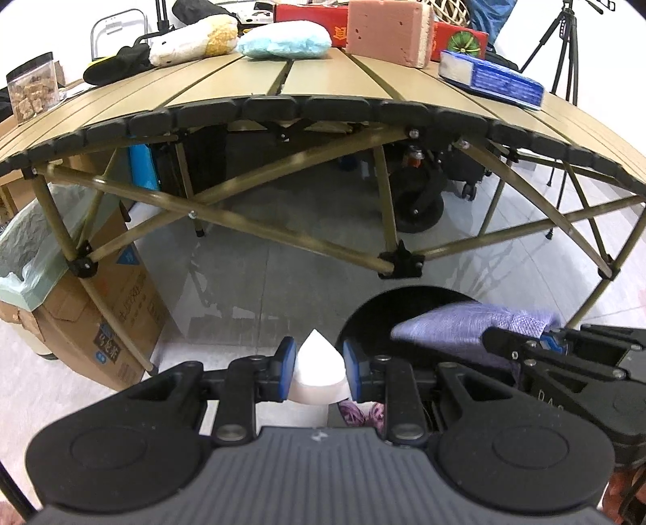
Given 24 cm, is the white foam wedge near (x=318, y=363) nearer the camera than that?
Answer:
Yep.
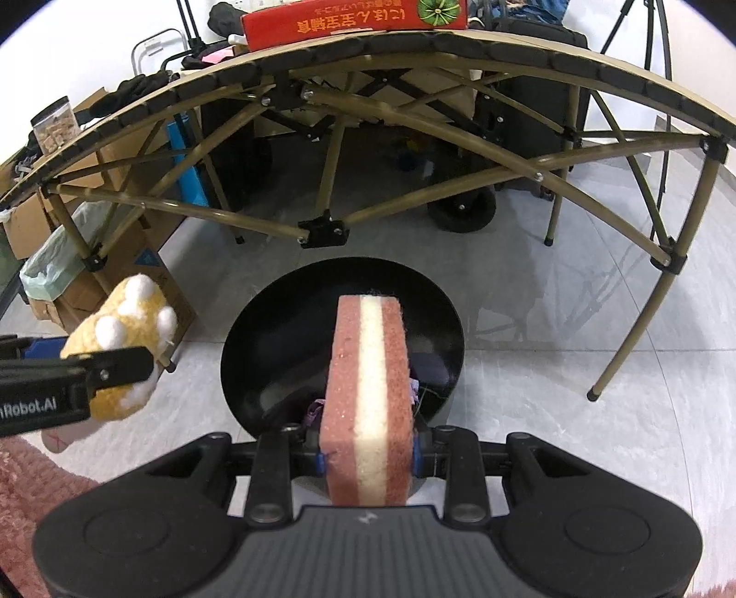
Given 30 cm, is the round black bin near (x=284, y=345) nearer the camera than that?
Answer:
Nope.
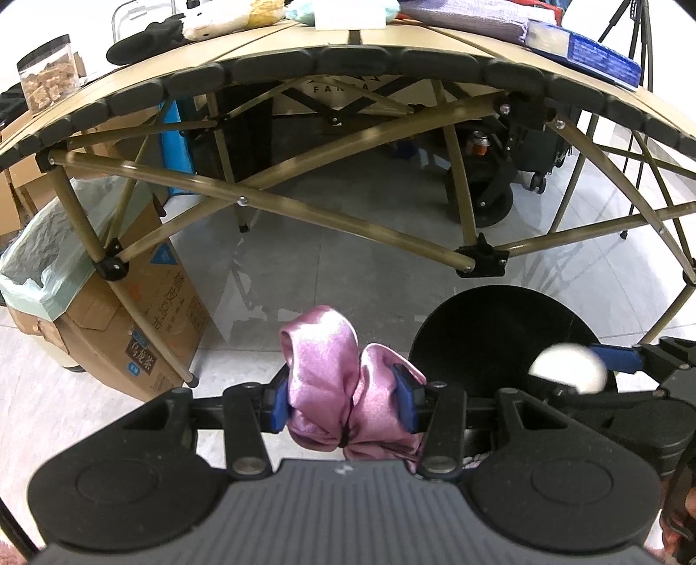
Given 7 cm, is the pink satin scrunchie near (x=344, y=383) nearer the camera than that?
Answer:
Nope.
